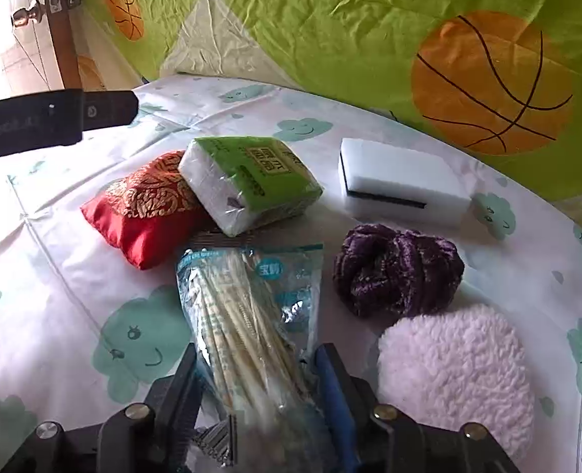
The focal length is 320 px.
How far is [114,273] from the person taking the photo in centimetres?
15.4

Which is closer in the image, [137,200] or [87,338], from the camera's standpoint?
[87,338]

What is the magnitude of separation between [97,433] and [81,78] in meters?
0.78

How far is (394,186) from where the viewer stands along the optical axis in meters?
0.18

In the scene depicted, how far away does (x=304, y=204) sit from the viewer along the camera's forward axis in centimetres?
17.7

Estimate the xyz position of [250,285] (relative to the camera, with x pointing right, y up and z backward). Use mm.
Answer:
(-16, -19, -121)

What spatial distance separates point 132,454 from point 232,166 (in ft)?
0.41

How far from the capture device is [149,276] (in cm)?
15.4

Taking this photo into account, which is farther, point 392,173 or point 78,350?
point 392,173

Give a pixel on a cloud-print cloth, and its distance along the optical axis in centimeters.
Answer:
(51, 328), 12.4 centimeters

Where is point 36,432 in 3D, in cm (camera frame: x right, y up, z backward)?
(-6.6, -5.0, -4.9)

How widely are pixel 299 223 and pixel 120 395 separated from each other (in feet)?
0.45

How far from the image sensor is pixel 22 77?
0.59 meters

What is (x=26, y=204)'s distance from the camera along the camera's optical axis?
0.20m

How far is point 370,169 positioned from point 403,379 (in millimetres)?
133

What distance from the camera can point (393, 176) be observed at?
189mm

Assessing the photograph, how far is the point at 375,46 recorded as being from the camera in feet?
0.81

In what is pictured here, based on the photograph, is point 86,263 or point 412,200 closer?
point 86,263
